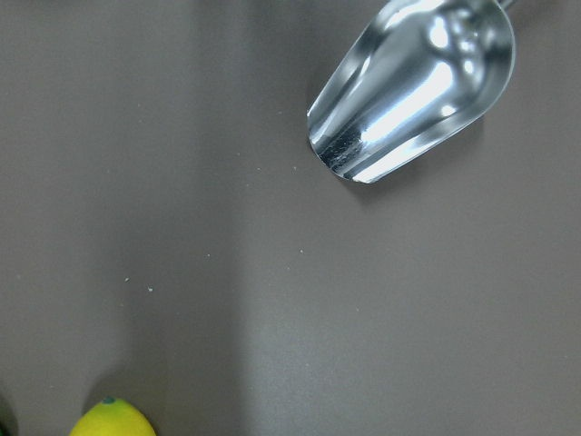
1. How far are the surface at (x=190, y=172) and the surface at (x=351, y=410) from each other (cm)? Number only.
22.3
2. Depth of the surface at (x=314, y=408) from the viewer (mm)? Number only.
327
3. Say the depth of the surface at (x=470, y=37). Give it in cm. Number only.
28.8
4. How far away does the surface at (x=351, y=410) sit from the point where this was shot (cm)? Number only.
32.7
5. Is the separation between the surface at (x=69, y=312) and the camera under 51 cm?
Yes
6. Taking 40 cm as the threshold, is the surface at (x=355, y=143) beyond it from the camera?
No
